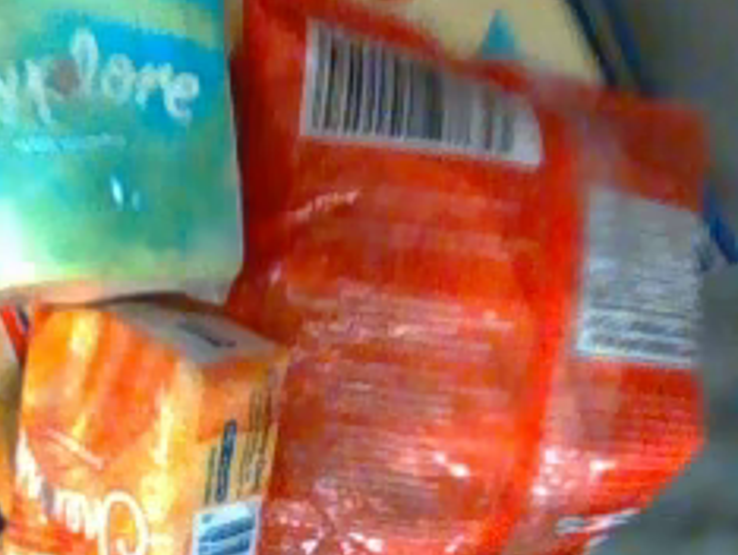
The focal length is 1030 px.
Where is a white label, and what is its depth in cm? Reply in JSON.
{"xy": [638, 275], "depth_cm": 18.7}
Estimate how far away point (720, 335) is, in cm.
24.4
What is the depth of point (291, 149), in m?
0.177
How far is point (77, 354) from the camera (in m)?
0.185
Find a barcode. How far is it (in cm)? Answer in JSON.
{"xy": [380, 99], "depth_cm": 17.8}
